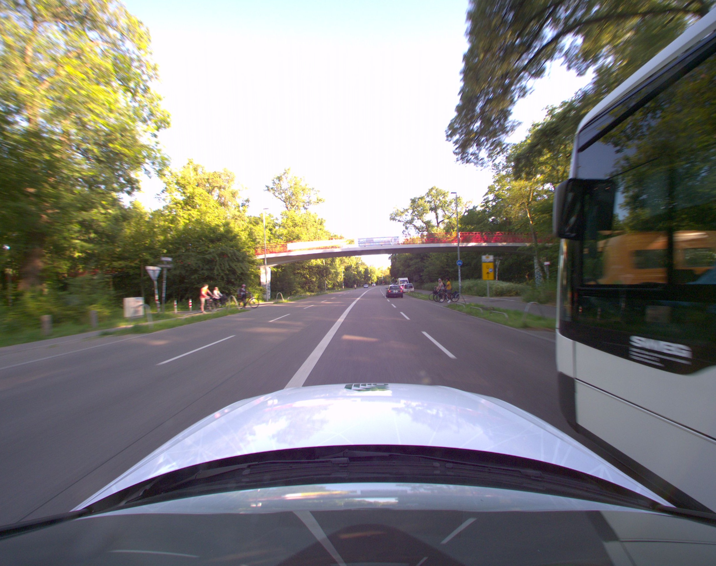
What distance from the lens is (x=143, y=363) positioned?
5445 mm

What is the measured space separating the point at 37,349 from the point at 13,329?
17.3ft

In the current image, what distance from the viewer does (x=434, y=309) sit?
1568 cm

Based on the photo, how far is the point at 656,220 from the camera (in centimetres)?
166

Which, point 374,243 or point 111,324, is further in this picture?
point 374,243

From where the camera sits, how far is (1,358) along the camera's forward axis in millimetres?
6308

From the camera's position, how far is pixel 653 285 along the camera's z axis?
5.34 feet

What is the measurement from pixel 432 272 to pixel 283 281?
22.9m

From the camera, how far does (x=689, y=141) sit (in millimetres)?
1506

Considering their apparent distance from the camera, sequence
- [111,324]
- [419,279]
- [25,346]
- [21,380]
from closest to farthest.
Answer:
[21,380] → [25,346] → [111,324] → [419,279]

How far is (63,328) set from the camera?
11184 mm

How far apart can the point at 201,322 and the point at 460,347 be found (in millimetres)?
10809

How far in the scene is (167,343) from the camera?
7.41 m

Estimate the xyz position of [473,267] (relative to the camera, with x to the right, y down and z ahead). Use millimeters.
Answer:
(22017, -2643, 53236)

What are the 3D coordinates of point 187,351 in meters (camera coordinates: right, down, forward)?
(-4.25, 1.66, 6.47)

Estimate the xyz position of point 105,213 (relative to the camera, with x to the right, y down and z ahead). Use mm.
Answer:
(-16943, -4425, 17640)

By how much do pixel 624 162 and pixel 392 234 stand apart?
30.7 m

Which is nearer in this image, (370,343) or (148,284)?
(370,343)

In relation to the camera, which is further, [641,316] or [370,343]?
[370,343]

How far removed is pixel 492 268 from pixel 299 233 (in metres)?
32.3

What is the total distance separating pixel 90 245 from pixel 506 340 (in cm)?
2540

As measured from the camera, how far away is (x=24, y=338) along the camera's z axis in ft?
30.2

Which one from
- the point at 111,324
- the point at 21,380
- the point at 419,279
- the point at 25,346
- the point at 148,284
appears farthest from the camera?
the point at 419,279
